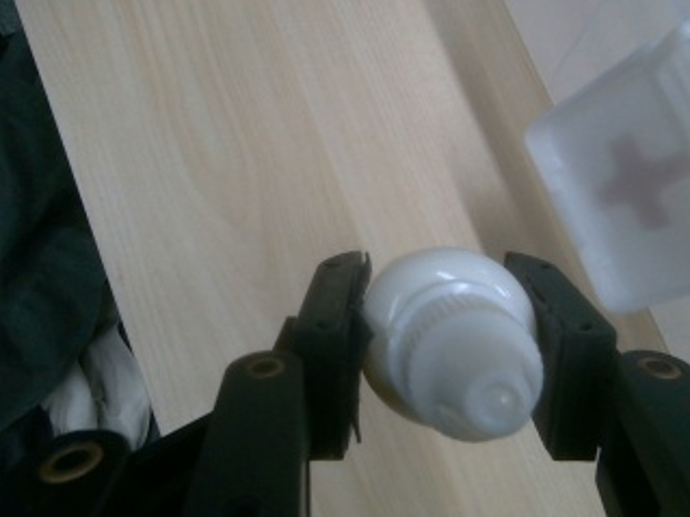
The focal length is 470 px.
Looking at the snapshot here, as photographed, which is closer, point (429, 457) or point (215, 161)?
point (429, 457)

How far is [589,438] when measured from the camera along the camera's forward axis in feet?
0.243

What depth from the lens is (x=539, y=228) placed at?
0.199 metres

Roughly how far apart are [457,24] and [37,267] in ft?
0.807

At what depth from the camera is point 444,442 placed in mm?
195

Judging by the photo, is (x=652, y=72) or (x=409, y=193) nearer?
(x=652, y=72)

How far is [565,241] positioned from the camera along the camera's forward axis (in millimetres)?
197

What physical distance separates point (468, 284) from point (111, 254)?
0.181 metres

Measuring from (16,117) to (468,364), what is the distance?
289 millimetres

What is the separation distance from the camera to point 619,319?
0.630 ft

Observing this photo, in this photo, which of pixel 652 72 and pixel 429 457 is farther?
pixel 429 457

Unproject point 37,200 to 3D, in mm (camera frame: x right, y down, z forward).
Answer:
(-161, -31, 262)

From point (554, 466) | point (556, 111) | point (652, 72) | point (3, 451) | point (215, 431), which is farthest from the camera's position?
point (3, 451)

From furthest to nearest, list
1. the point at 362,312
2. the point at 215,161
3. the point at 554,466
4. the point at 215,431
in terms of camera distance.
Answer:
the point at 215,161, the point at 554,466, the point at 362,312, the point at 215,431

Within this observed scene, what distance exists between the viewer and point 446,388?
70 mm

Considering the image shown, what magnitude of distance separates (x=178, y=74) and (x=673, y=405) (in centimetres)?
22.6

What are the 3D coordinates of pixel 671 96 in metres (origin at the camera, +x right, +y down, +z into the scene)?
(0.085, -0.042, 0.114)

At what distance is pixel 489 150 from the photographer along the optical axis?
20.4 cm

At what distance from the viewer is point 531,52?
0.678 ft

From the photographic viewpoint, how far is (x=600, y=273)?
14.3 centimetres

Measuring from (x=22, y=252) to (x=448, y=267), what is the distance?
0.255 m

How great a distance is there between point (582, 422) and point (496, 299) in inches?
0.96

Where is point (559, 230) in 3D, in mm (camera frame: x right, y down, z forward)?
(94, -12, 198)
